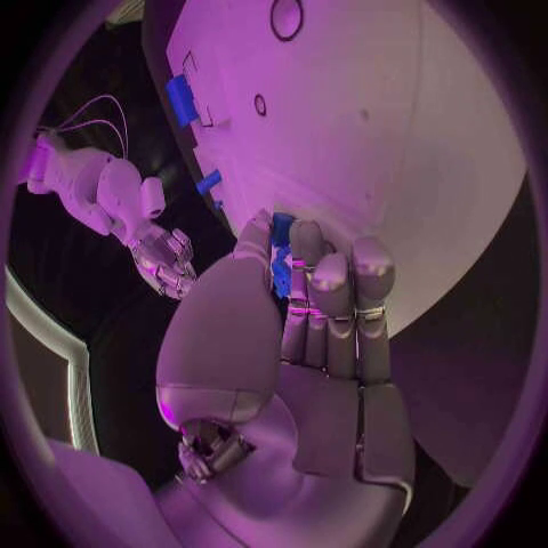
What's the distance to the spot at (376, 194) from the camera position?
~6.2 centimetres.
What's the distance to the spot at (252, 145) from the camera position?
~12.0 centimetres.
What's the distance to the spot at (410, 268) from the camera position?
~7.0 centimetres.
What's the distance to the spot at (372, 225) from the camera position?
~7.7 centimetres.
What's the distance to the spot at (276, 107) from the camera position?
~7.4 centimetres.
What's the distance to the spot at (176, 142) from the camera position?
~39.4 centimetres.
